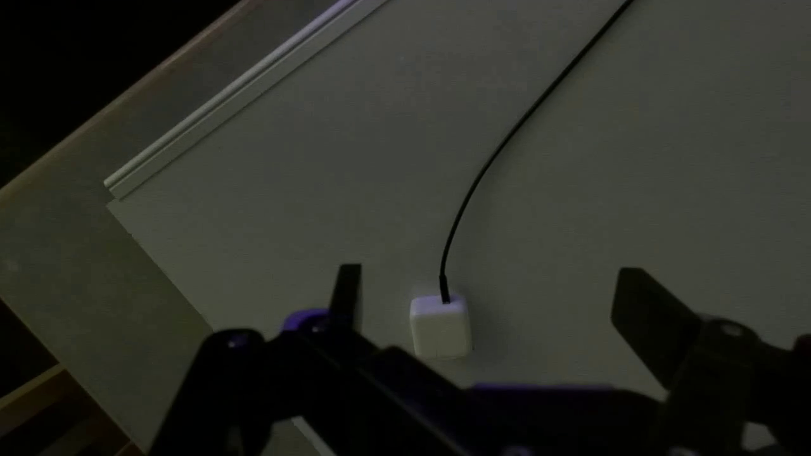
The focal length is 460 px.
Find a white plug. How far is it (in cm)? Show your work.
Position in the image: (440, 323)
Opposite edges: (437, 295), (444, 358)
Apparent size = √((444 − 437)² + (358 − 295)²) = 63 px
Actual size ≈ 4.8 cm
Distance from the camera = focal length × actual size / apparent size = 460 × 4.8 / 63 = 35.0 cm
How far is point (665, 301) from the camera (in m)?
0.132
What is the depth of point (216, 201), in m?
0.362
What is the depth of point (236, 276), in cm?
38.1
